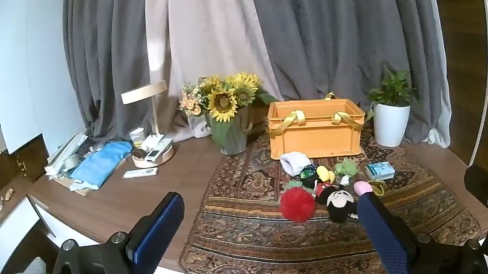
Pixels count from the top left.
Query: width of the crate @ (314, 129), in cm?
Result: 29.6 centimetres.
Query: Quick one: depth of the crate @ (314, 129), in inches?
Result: 24.2 inches.
